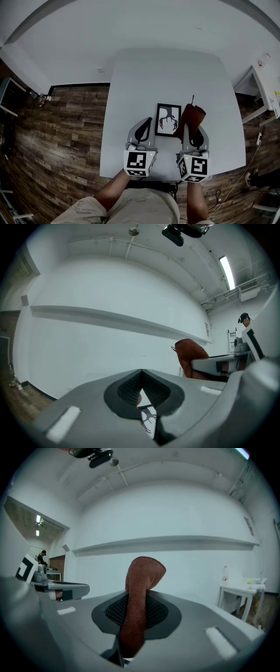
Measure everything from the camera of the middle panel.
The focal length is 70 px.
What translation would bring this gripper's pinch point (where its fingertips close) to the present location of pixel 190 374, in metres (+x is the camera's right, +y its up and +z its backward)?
(0.108, -0.035, -0.009)

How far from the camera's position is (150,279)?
105.2cm

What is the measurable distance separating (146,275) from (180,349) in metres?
1.502

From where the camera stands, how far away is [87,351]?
2.140 feet

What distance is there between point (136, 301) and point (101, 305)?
45.9cm

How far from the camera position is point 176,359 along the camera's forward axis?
1150 millimetres

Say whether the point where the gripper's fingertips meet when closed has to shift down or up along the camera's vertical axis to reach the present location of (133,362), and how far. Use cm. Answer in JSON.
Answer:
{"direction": "down", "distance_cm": 30.7}

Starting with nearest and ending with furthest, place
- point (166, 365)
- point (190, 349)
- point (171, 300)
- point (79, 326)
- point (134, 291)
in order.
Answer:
point (190, 349), point (79, 326), point (134, 291), point (166, 365), point (171, 300)

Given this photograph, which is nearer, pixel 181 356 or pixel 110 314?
pixel 181 356

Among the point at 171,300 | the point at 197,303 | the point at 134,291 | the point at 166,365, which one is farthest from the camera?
the point at 197,303

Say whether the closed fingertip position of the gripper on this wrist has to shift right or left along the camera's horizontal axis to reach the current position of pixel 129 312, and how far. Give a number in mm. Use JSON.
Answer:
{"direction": "left", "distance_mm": 149}

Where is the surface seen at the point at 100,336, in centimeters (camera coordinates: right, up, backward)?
(-50.0, -0.2, -74.1)

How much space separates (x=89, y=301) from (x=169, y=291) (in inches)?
57.74

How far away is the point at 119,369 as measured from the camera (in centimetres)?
76.1

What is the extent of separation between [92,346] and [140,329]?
0.676 metres

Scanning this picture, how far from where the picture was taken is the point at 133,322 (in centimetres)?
92.3

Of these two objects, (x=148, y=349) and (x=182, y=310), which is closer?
(x=148, y=349)

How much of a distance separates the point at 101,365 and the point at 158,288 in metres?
1.524

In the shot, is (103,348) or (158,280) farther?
(158,280)

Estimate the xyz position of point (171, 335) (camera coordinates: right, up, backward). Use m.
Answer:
(0.571, 0.006, -1.173)

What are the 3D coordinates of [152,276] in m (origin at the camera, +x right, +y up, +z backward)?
(0.243, 1.247, -1.095)

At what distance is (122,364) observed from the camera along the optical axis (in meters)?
0.788

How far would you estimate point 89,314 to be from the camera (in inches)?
27.86

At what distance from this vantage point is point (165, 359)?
104.2 centimetres

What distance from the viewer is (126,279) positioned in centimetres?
84.9

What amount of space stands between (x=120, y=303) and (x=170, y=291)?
45.18 inches

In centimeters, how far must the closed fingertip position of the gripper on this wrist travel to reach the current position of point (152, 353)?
90.2
